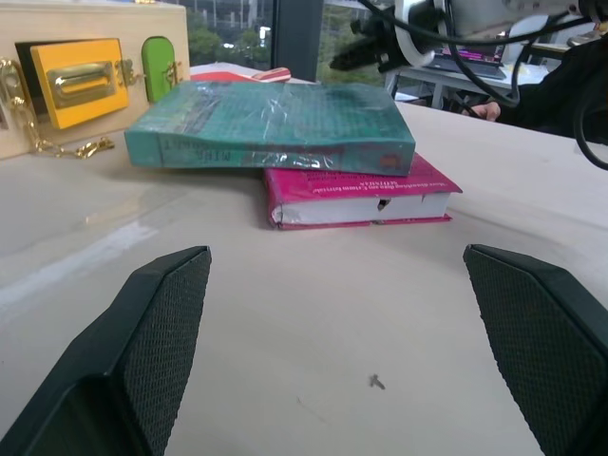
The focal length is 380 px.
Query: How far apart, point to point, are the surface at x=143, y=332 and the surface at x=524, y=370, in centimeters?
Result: 7.4 centimeters
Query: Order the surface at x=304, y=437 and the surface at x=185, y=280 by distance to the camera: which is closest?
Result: the surface at x=185, y=280
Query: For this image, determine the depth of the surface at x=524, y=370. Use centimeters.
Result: 7.6 centimeters
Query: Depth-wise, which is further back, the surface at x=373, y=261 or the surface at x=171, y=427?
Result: the surface at x=373, y=261
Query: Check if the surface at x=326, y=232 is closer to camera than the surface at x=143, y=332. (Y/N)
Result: N
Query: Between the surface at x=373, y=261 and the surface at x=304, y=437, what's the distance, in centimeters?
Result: 13.6 centimeters
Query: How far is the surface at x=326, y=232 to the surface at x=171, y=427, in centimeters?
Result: 22.1 centimeters
